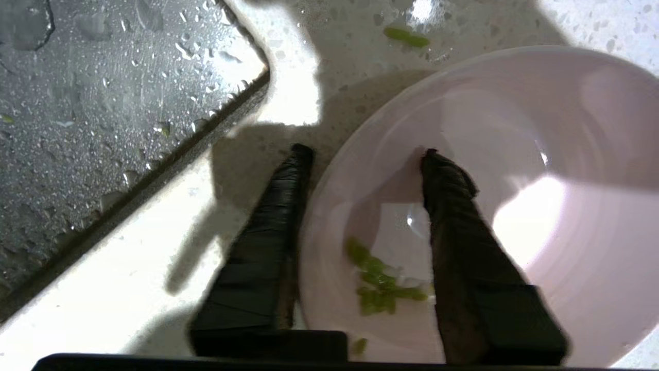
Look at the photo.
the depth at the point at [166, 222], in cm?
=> approximately 16.3 cm
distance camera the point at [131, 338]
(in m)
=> approximately 0.181 m
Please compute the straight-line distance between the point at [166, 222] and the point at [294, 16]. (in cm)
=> approximately 11.2 cm
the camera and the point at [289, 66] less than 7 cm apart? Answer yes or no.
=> no
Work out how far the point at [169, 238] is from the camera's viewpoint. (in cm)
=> approximately 16.5 cm
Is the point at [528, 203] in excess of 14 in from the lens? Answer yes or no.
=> no
